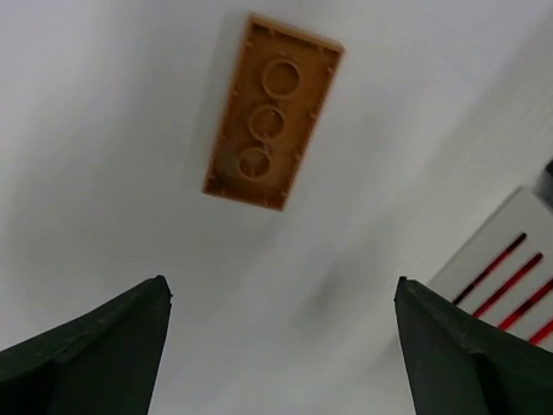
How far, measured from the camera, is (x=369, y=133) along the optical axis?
0.18 metres

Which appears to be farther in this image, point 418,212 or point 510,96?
point 418,212

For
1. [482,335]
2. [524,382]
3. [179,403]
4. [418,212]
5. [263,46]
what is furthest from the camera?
[179,403]

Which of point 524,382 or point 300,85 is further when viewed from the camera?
point 300,85

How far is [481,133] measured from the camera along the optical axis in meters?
0.18

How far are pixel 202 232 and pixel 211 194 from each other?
28 mm

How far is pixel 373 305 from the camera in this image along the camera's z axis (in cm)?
23.0

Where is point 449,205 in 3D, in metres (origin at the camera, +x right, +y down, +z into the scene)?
(0.075, -0.001, 0.201)

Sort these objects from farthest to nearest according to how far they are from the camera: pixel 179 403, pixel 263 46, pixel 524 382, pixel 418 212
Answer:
1. pixel 179 403
2. pixel 418 212
3. pixel 263 46
4. pixel 524 382

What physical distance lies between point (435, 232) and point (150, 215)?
0.12 meters

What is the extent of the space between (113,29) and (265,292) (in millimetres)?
124

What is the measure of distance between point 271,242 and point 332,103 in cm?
6.5

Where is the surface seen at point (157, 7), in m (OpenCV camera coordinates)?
(-0.037, -0.062, 0.153)

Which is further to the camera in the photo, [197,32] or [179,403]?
[179,403]

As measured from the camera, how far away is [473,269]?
201mm

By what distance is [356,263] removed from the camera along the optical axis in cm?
21.4

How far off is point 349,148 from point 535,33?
3.00 inches

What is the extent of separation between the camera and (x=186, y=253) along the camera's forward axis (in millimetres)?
205

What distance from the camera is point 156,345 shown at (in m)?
0.14

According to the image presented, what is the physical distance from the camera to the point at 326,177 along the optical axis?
0.19 m

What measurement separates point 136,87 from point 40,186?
0.183 feet

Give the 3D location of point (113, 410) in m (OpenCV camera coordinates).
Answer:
(-0.037, 0.046, 0.108)

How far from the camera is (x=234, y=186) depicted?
0.592 ft
